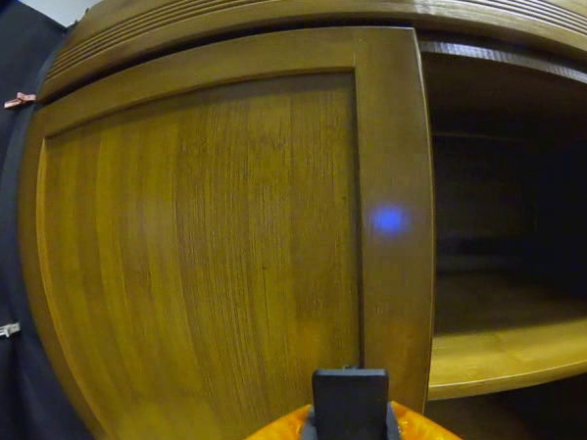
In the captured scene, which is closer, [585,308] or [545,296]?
[585,308]

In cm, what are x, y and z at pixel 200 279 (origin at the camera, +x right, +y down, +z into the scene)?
(-5.0, 3.4, 15.7)

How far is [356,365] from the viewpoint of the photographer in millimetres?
141

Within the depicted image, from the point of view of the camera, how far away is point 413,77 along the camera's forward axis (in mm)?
134

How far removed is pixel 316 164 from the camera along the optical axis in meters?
0.145

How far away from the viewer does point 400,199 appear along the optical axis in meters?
0.135

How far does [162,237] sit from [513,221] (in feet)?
1.636

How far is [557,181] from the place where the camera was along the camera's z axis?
1.108ft

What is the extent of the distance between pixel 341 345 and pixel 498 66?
0.214m

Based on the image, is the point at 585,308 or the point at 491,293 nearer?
the point at 585,308

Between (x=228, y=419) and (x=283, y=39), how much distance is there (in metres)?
0.256

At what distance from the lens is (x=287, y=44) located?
0.480 feet

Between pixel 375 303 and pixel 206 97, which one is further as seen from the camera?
pixel 206 97

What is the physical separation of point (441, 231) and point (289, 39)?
0.399 meters

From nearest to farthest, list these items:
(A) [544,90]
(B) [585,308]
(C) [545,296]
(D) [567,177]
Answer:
(A) [544,90], (B) [585,308], (C) [545,296], (D) [567,177]

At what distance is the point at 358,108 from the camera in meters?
0.139

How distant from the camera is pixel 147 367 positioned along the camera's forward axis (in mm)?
167

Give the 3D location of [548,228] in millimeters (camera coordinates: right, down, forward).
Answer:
(385, 0, 364)

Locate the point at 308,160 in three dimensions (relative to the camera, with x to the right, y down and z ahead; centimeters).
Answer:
(0.6, -3.2, 14.6)

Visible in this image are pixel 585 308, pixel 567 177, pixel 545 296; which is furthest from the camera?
pixel 567 177

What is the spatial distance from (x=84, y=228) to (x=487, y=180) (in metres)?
0.519

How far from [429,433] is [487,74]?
24.4 centimetres

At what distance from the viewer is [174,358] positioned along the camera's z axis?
0.162 meters
